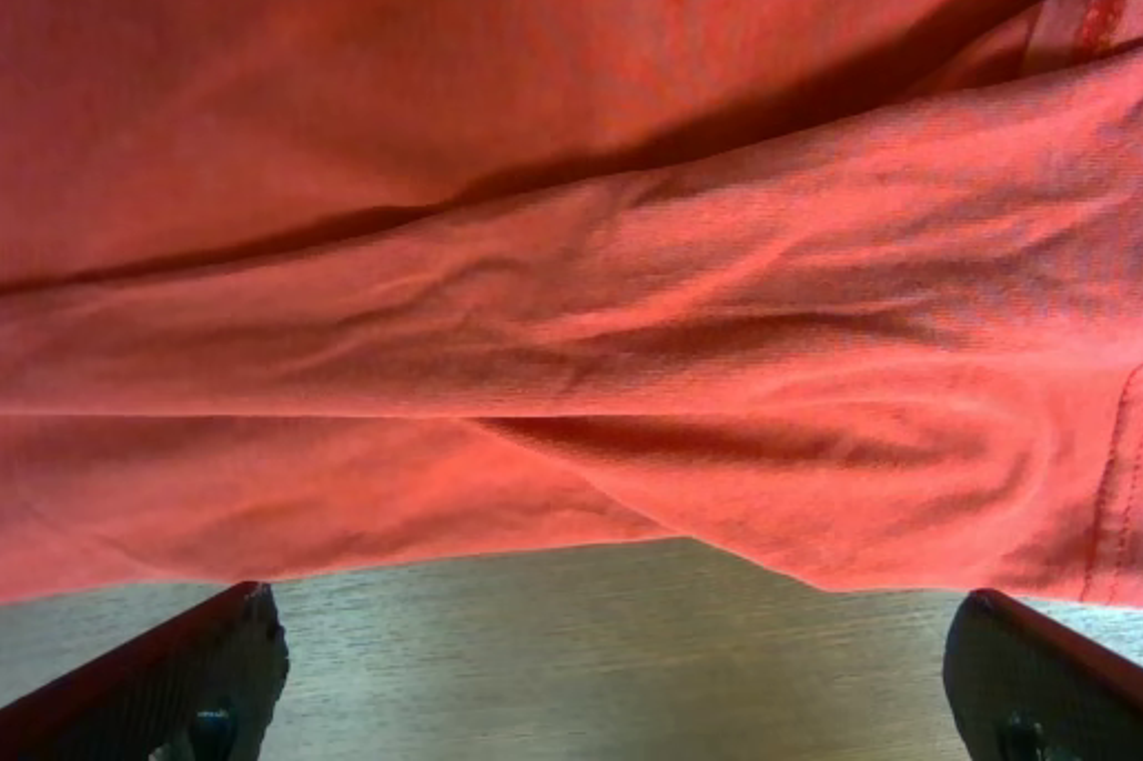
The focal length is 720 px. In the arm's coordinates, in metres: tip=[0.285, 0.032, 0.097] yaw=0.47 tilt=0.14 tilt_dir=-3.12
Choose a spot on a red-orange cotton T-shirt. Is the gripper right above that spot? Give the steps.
Red-orange cotton T-shirt: pixel (440, 260)
Spot straight below the gripper: (666, 348)
Error right in the picture ≈ -0.062 m
Error up in the picture ≈ 0.021 m
Picture right, in the arm's axes = (cos(yaw), sin(yaw)) = (cos(0.47), sin(0.47)) = (0.892, 0.453)
Picture up, in the arm's axes = (-sin(yaw), cos(yaw)) = (-0.453, 0.892)
Move = error right × picture right + error up × picture up = -0.062 × (0.892, 0.453) + 0.021 × (-0.453, 0.892) = (-0.065, -0.009) m
Target = tip + move = (0.285, 0.032) + (-0.065, -0.009) = (0.220, 0.023) m
Length of the move = √((-0.065)² + (-0.009)²) = 0.066 m
Lined up (within 0.02 m)? 0.066 ≥ 0.02, so no
